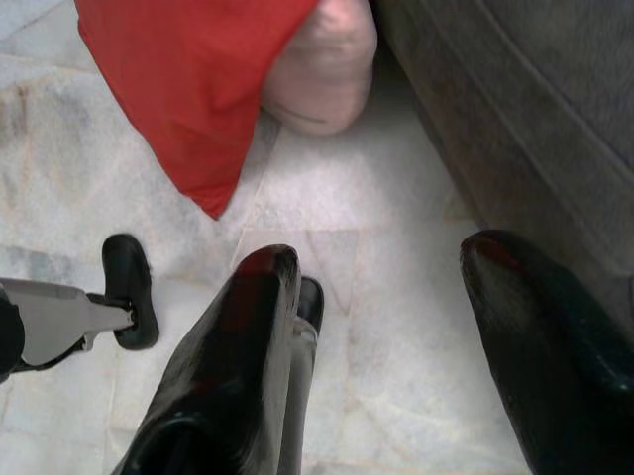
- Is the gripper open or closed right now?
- It is open.
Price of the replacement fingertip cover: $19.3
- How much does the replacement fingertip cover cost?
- $19.3
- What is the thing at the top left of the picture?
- It is a piece of red fabric hanging down to a point.
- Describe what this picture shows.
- Two black gripper fingers point over a pale marble-like floor, with red cloth and part of a person's bare skin at the top, a dark grey upholstered surface on the right, and grey parts with black ends at the lower left.
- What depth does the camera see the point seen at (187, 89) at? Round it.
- Depth: 34 cm.
